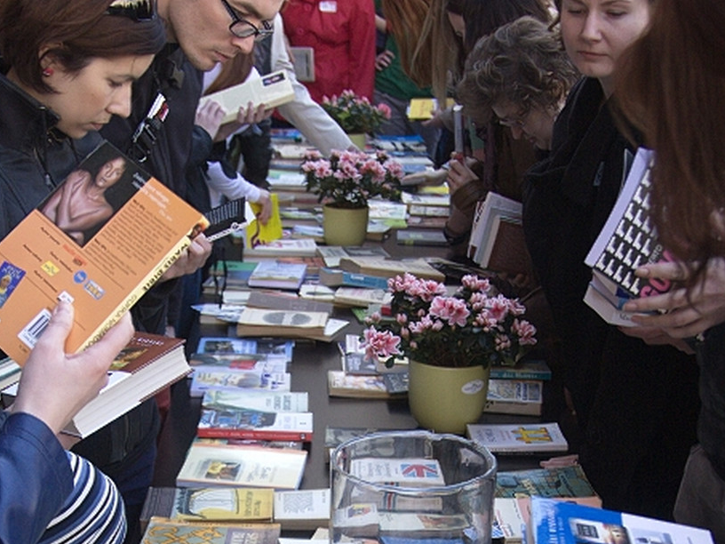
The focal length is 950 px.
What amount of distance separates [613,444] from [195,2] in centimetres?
139

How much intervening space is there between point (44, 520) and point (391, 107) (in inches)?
243

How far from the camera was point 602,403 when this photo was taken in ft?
6.86

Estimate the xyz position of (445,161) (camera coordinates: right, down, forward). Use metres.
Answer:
(0.47, -0.62, 5.37)

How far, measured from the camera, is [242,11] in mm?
2289

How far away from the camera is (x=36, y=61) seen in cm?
174

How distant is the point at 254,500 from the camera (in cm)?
179

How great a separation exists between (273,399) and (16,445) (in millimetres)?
1215

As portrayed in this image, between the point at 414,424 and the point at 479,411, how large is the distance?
157mm

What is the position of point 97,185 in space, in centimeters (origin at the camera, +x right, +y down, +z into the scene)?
(-43, -14, 153)

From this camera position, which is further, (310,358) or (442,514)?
(310,358)

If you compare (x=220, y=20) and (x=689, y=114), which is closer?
(x=689, y=114)

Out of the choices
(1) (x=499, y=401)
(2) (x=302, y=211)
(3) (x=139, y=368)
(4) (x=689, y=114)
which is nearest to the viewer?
(4) (x=689, y=114)

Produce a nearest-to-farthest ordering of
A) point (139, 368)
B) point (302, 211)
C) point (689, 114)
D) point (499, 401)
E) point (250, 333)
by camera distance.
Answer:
point (689, 114) < point (139, 368) < point (499, 401) < point (250, 333) < point (302, 211)

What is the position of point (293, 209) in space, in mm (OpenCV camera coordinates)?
(-308, -280, 4253)

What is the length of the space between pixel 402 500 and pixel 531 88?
5.69 ft

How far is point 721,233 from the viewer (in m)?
1.13

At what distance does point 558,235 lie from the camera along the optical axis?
7.83 ft

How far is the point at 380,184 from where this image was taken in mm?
3571

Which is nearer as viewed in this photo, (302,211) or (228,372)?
(228,372)

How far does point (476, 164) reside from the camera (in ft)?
11.5

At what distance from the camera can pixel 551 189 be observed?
2.40m

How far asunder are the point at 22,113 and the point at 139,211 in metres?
0.40
